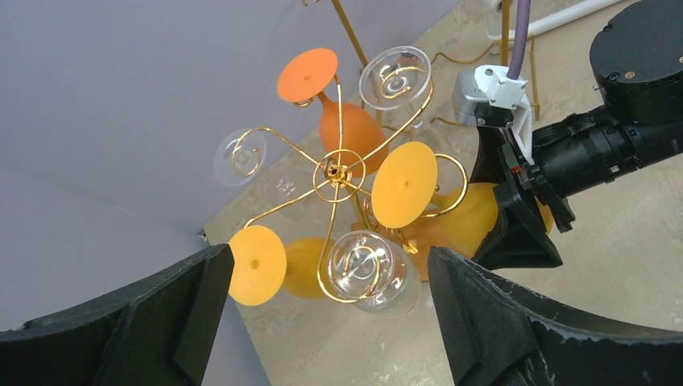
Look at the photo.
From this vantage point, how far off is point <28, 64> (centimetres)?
45.9 centimetres
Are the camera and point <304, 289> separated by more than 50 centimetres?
no
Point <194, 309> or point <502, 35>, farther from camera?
point <502, 35>
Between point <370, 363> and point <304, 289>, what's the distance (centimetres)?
26.0 centimetres
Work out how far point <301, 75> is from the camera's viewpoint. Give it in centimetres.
39.2 centimetres
